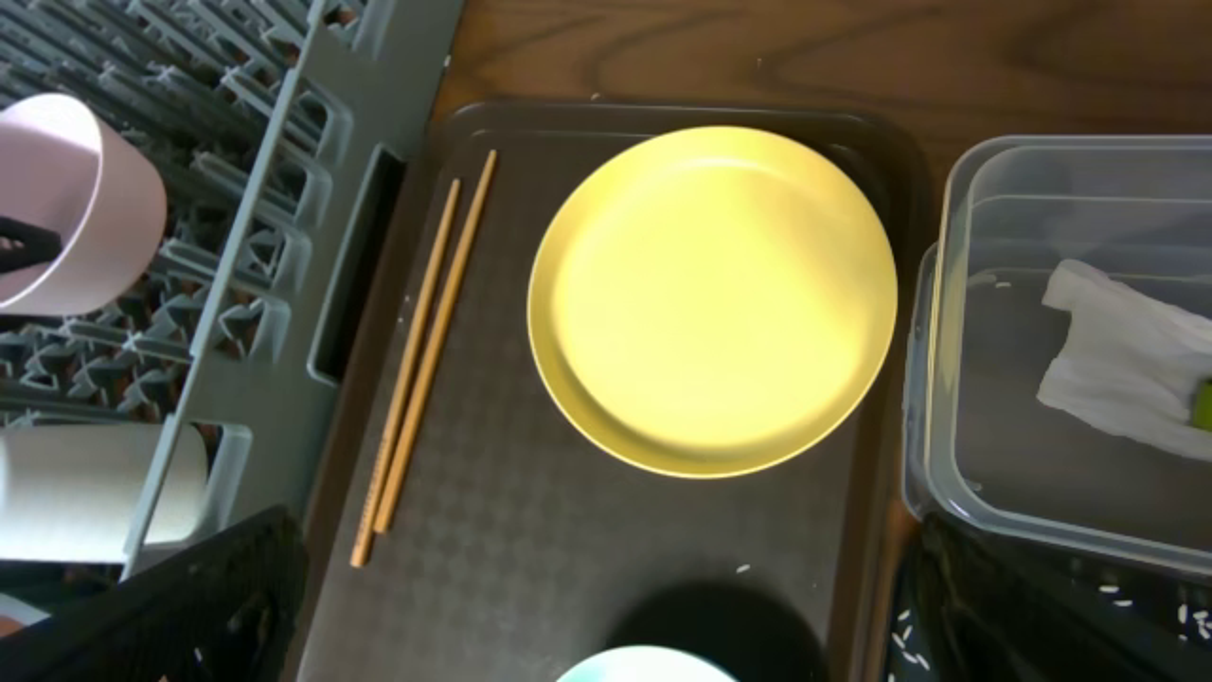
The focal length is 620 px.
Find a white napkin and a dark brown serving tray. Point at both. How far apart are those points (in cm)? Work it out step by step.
White napkin: at (1129, 370), depth ≈ 25.0 cm
Dark brown serving tray: at (540, 540), depth ≈ 32.4 cm
Difference in the image plane ≈ 26.6 cm
Depth difference = 32.4 - 25.0 = 7.4 cm
Distance = √(difference in the image plane² + depth difference²) = √(26.6² + 7.4²) = 27.6 cm
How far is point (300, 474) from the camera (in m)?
0.360
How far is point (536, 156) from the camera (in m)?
0.381
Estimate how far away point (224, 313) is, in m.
0.305
